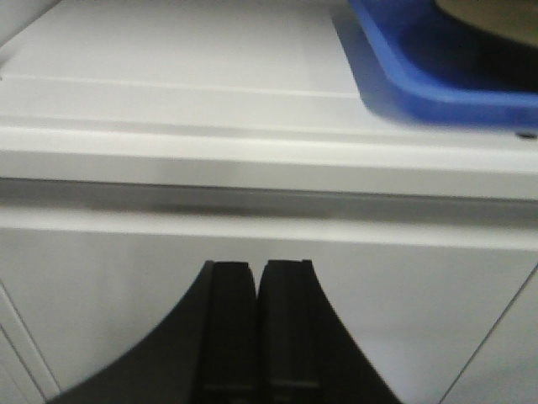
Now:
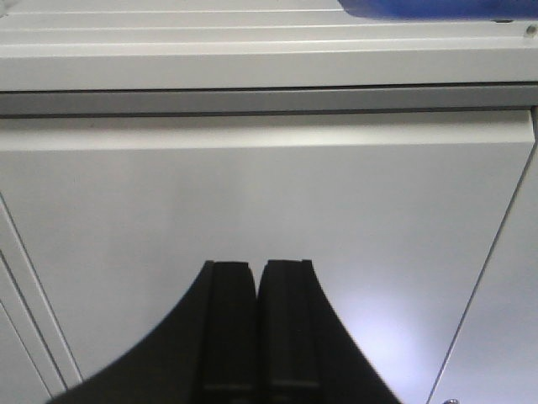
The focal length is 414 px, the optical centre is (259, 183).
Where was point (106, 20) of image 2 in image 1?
[106, 91]
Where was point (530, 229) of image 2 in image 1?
[525, 319]
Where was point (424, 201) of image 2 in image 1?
[424, 292]
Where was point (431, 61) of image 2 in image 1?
[446, 177]
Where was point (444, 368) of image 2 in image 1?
out of view
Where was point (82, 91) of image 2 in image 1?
[78, 179]
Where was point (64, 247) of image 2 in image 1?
[54, 308]
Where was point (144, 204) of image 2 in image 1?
[138, 277]
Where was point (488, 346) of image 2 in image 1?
out of view
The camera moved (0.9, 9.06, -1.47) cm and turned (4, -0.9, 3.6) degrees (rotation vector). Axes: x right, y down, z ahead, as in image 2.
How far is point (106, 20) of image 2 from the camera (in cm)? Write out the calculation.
In image 1: (106, 91)
Lens distortion: small
With the camera's turn undone = (106, 91) rotated by (-4, 0.9, -3.6) degrees = (111, 131)
Shift in y = 131 - 20 = 111 px
Pixels from centre = 131 - 183 = -52 px
Depth = (focal length * move down - pixels from centre * move ahead) / shift = (414 * 9.06 - (-52) * (-1.47)) / 111 = (3750.84 - 76.44) / 111 = 3674.4 / 111 = 33.1 cm
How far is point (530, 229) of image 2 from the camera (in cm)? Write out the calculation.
In image 1: (525, 319)
Lens distortion: small
With the camera's turn undone = (525, 319) rotated by (-4, 0.9, -3.6) degrees = (550, 335)
Shift in y = 335 - 229 = 106 px
Pixels from centre = 335 - 183 = 152 px
Depth = (focal length * move down - pixels from centre * move ahead) / shift = (414 * 9.06 - 152 * (-1.47)) / 106 = (3750.84 - (-223.44)) / 106 = 3974.28 / 106 = 37.5 cm
